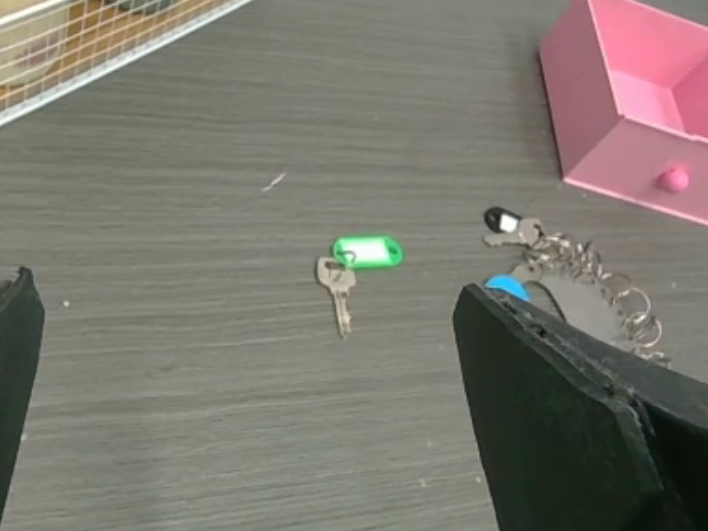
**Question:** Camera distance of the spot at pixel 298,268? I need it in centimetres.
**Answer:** About 43.7 cm

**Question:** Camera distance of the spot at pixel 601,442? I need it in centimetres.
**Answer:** About 9.9 cm

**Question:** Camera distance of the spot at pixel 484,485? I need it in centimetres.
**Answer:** About 40.9 cm

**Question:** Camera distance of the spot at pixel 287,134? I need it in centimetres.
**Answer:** About 49.3 cm

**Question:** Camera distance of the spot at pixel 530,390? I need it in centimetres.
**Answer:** About 12.1 cm

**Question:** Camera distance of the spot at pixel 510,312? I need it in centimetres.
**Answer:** About 13.1 cm

